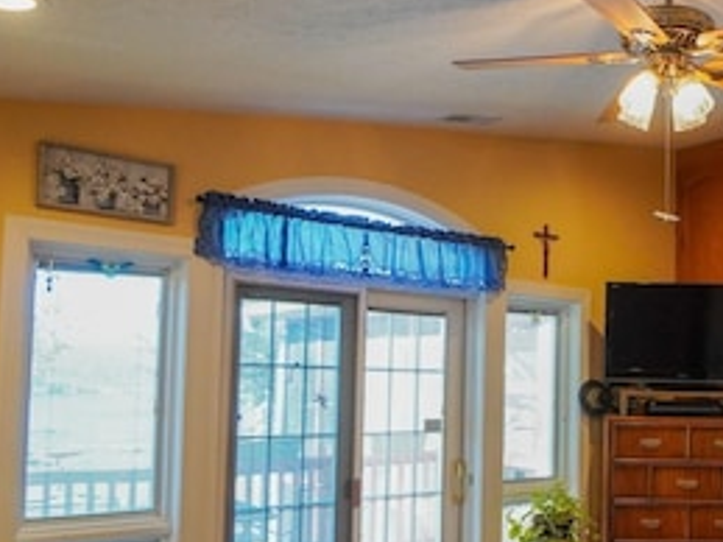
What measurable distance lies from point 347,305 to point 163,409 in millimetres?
959

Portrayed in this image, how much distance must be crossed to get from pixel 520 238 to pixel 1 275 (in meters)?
2.43

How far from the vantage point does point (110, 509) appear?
378 cm

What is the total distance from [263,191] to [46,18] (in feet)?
4.46

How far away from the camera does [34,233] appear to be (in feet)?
12.0

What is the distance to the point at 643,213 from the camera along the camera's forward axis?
4963 mm

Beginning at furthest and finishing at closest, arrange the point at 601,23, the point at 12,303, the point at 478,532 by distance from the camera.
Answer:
the point at 478,532 > the point at 12,303 > the point at 601,23

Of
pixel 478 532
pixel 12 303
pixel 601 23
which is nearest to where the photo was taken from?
pixel 601 23

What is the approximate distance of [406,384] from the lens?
4.41 metres

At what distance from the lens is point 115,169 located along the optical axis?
12.5ft

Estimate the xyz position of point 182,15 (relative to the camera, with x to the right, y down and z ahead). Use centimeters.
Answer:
(-51, -78, 290)

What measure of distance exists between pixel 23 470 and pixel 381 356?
161 cm

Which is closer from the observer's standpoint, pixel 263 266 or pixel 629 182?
pixel 263 266

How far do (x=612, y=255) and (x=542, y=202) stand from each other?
56 cm

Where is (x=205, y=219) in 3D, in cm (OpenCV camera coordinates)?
(-63, -21, 392)

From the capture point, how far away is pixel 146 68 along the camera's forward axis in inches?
134

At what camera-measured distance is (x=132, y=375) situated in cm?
390

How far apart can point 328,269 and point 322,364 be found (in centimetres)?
48

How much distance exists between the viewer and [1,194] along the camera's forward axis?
3640 millimetres

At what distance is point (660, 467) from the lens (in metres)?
4.25

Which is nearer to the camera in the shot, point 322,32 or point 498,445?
point 322,32

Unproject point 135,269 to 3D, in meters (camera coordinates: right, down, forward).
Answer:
(-0.91, 0.01, 3.93)

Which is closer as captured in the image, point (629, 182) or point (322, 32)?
point (322, 32)
